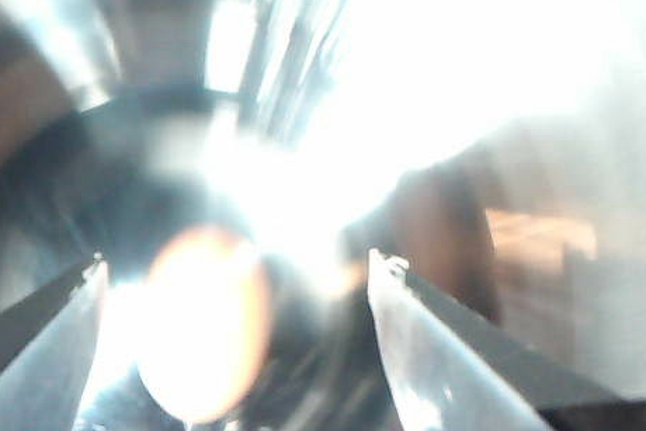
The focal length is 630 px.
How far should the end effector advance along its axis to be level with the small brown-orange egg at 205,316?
Approx. 0.088 m.
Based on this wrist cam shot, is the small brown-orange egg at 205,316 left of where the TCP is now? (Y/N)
Y.
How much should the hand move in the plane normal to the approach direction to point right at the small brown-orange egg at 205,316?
Left: 0.017 m; down: 0.075 m.
